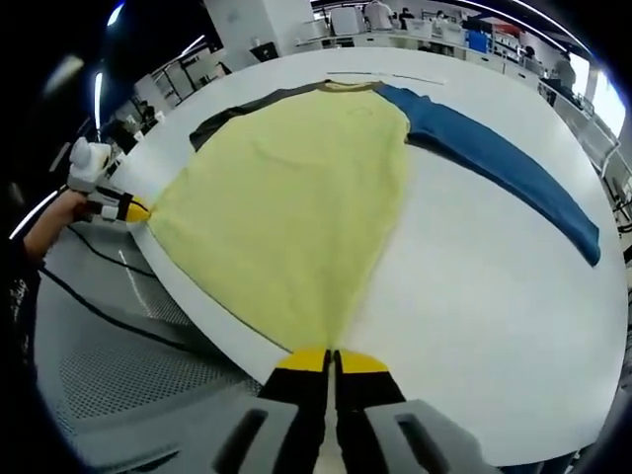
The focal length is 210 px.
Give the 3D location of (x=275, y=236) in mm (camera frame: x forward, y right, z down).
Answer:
(172, -44, -13)

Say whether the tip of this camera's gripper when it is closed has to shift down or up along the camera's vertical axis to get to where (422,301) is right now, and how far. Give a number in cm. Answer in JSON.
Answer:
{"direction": "up", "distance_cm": 2.2}

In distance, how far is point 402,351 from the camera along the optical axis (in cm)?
11.4

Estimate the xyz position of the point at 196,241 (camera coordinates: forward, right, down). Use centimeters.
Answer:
(19.4, -14.3, -1.2)

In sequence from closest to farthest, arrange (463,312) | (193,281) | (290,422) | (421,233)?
(290,422) → (463,312) → (421,233) → (193,281)

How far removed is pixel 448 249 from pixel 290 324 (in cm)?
12.7

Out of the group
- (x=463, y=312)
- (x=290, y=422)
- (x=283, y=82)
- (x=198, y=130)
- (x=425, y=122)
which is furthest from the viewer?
(x=283, y=82)

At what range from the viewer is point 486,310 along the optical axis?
11.0cm

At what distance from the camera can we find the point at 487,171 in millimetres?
161

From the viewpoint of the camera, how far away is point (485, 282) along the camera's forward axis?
4.68 inches

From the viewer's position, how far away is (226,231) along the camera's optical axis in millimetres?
189

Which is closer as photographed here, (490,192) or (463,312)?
(463,312)

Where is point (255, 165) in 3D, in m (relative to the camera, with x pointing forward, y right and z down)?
(0.231, -0.090, -0.108)

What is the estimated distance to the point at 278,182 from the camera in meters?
0.204

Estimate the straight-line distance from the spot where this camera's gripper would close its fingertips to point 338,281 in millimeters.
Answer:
38

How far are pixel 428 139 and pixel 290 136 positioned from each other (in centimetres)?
17.5

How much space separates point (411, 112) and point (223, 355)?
356 mm

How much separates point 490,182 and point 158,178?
0.577m

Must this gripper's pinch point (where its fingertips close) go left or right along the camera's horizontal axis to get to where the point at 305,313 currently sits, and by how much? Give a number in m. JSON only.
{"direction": "left", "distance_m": 0.026}

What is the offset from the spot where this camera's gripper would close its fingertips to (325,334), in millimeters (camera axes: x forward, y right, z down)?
(0, -13, -2)

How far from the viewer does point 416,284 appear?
131 mm

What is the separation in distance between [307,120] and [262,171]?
0.115 metres

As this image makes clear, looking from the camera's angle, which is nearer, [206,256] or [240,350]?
[240,350]

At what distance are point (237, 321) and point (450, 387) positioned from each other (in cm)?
16.0

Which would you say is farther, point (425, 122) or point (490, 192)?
point (425, 122)

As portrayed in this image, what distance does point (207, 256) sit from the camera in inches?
7.10

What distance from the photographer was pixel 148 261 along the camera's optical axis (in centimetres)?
20.6
